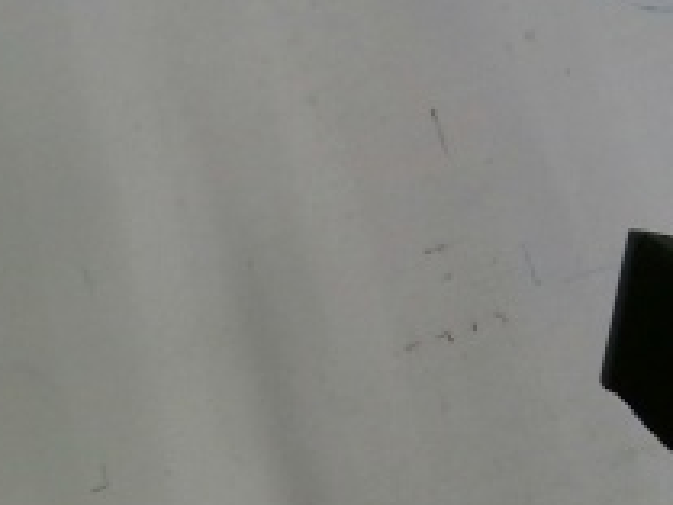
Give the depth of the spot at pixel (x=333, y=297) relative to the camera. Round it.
9 in or so.
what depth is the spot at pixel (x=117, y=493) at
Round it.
Close to 8 in.
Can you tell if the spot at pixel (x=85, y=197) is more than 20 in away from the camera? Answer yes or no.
No
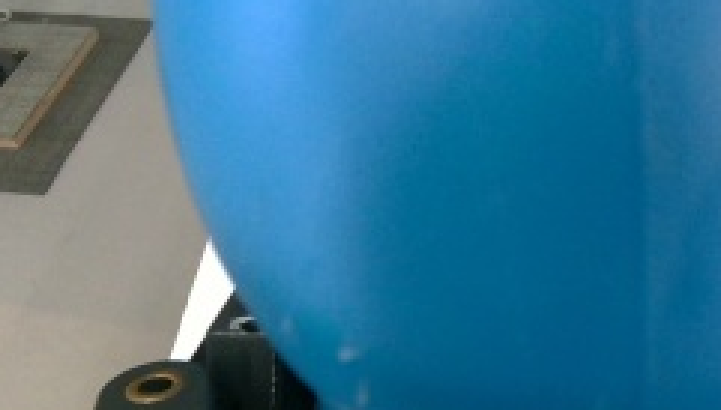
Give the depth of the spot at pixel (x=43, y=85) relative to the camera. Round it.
60 in or so.
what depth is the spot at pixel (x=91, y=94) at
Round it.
Close to 61 in.
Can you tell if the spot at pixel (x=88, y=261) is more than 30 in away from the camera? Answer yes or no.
Yes
